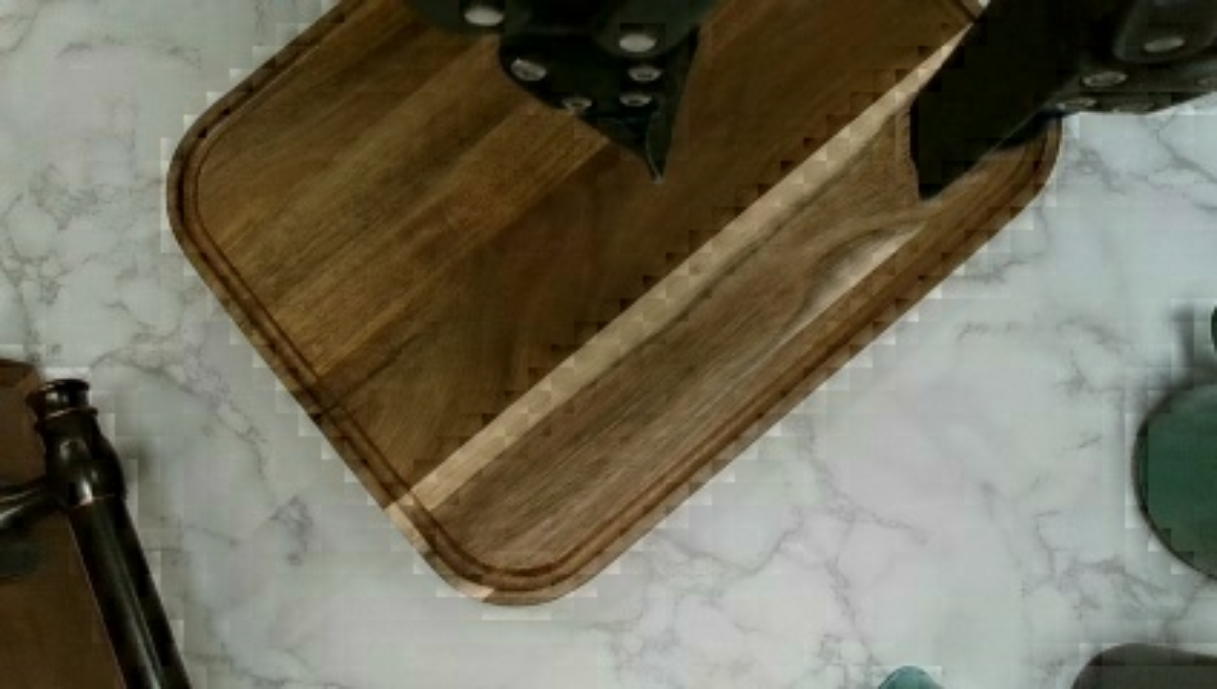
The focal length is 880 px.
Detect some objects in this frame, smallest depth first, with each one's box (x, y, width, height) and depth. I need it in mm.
- dark metal faucet: [0, 379, 189, 310], 365 mm
- brown wooden board: [0, 359, 123, 330], 385 mm
- wooden cutting board: [169, 0, 887, 603], 432 mm

